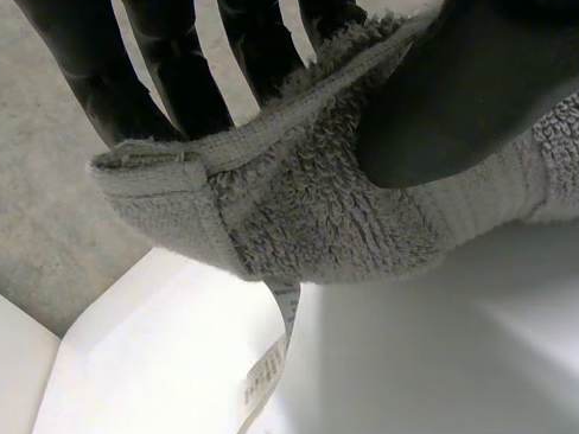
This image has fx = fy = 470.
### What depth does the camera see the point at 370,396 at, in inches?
Maybe 7.8 inches.

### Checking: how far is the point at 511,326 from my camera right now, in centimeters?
I'd say 17.7 centimeters.

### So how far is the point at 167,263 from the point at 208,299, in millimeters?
Close to 160 millimeters.

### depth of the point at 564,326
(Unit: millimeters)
It's roughly 162 millimeters from the lens.

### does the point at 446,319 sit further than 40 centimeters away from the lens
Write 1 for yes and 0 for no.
0

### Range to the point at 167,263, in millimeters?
The depth is 531 millimeters.

